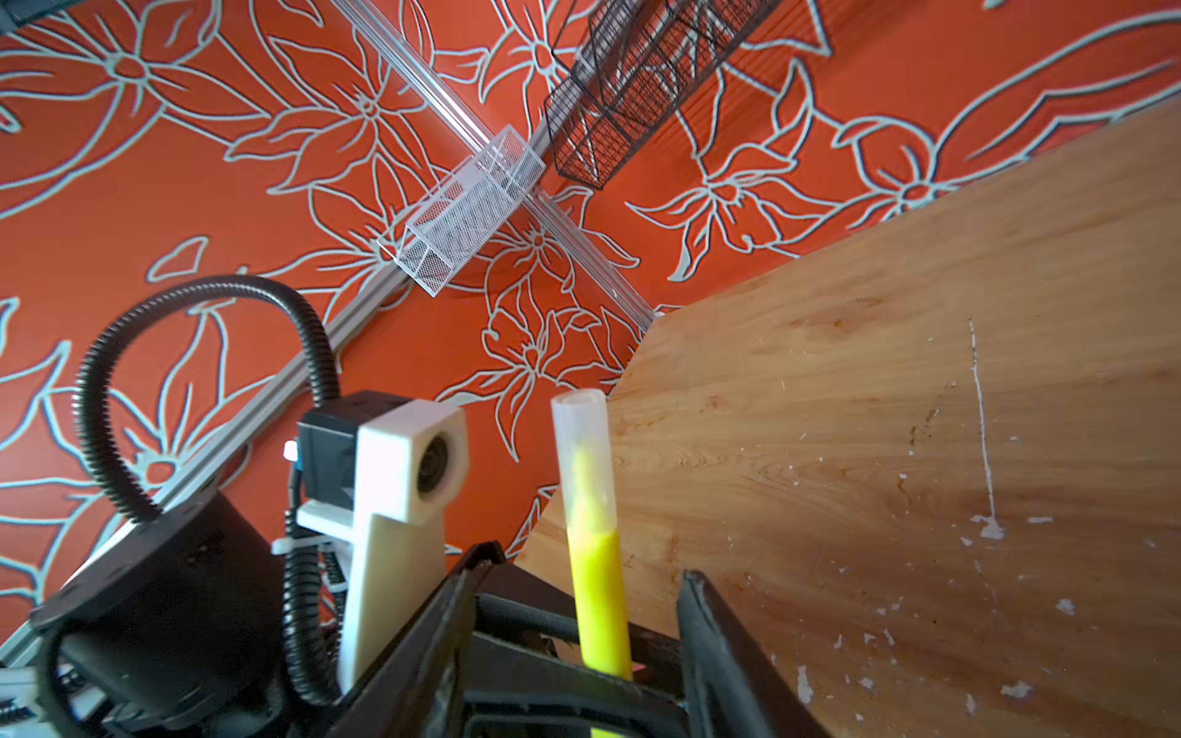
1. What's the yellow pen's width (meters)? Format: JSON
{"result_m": 0.015}
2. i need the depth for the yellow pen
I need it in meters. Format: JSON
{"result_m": 0.116}
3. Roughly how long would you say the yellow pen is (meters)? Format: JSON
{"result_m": 0.079}
